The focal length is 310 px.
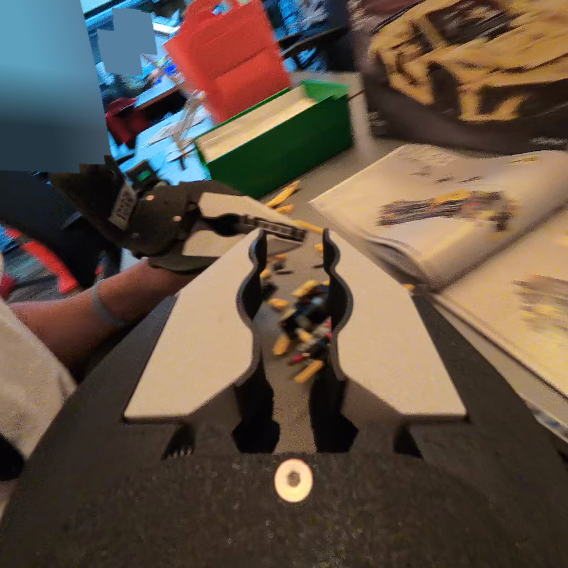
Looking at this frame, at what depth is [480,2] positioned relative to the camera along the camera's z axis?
0.303 m

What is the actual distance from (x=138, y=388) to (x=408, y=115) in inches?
21.18

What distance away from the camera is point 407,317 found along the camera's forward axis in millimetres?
85

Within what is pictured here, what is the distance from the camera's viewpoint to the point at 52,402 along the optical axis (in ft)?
0.961

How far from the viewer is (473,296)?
265mm

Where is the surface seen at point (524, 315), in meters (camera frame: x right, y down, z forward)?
(0.191, 0.025, 0.237)

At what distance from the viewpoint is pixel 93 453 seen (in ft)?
0.199

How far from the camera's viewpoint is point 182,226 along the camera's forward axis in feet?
0.926

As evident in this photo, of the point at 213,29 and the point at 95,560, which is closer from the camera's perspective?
the point at 95,560

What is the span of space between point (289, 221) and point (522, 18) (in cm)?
31.6

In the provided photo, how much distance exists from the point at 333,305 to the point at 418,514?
0.069 meters

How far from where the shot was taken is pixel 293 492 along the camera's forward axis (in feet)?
0.182

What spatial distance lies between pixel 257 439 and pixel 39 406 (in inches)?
7.30

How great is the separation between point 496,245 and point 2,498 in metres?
0.445

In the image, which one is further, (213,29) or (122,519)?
(213,29)

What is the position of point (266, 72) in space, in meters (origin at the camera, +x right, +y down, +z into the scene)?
(-0.053, -0.670, 0.947)

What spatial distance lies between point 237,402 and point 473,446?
0.048 meters

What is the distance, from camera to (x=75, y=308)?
39.0 cm

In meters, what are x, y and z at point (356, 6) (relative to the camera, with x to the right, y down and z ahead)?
(0.107, -0.405, 0.425)

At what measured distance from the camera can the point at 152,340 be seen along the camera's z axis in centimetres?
8.3
